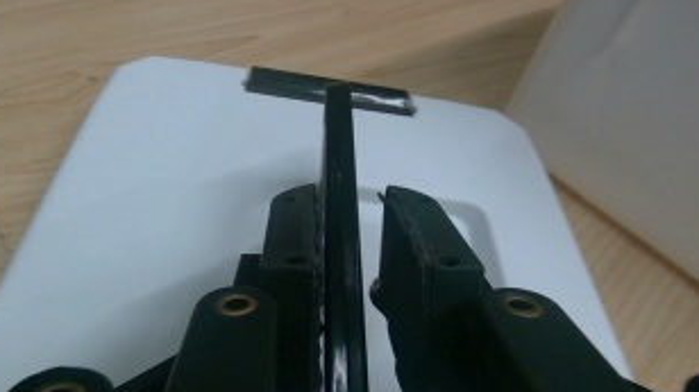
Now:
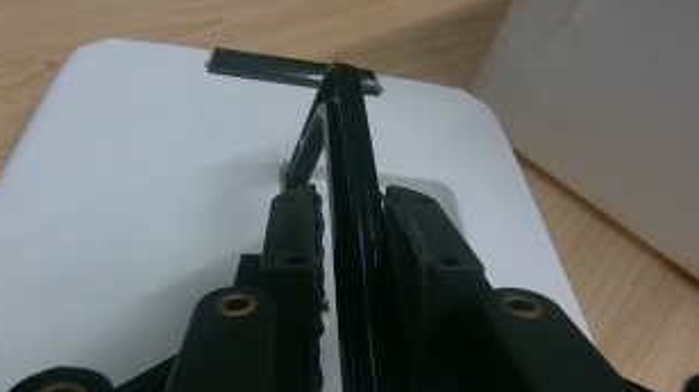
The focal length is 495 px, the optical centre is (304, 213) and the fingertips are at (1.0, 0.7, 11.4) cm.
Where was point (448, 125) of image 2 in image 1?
[481, 148]
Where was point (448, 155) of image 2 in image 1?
[482, 177]
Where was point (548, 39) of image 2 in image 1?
[587, 61]
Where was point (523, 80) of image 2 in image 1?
[559, 102]
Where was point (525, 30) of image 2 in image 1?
[563, 52]
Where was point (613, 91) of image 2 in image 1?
[653, 116]
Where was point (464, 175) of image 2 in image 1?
[498, 198]
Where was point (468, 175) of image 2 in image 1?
[502, 198]
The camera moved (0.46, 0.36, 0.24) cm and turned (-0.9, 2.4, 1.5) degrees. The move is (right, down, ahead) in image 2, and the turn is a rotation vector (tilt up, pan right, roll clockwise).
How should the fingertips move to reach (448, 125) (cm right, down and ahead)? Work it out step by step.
Same point in image 1: (481, 148)
Lens distortion: small, but the shift is too small to rely on once the turn is undone
Estimated depth ≈ 20.0 cm
Right of the camera = (x - centre x) * depth / focal length = (448 - 304) * 20.0 / 495 = 5.8 cm
Down from the camera = (y - centre y) * depth / focal length = (125 - 213) * 20.0 / 495 = -3.6 cm
Offset = (right, down, depth) - fingertips = (5.8, -3.6, 20.0) - (1.0, 0.7, 11.4) = (4.8, -4.3, 8.6) cm
Between the fingers? no
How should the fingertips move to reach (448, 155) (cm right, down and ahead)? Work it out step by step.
Same point in image 1: (482, 177)
Lens distortion: small
With the camera's turn undone = (482, 177) rotated by (0.9, -2.4, -1.5) degrees = (458, 165)
Disparity in x = 458 - 448 = 10 px
Pixels from centre = 458 - 304 = 154 px
Depth = (focal length * move right - pixels from centre * move ahead) / disparity = (495 * 0.46 - 154 * 0.24) / 10 = (227.7 - 36.96) / 10 = 190.74 / 10 = 19.1 cm
Right of the camera = (x - centre x) * depth / focal length = (448 - 304) * 19.1 / 495 = 5.6 cm
Down from the camera = (y - centre y) * depth / focal length = (155 - 213) * 19.1 / 495 = -2.2 cm
Offset = (right, down, depth) - fingertips = (5.6, -2.2, 19.1) - (1.0, 0.7, 11.4) = (4.6, -2.9, 7.7) cm
Between the fingers? no
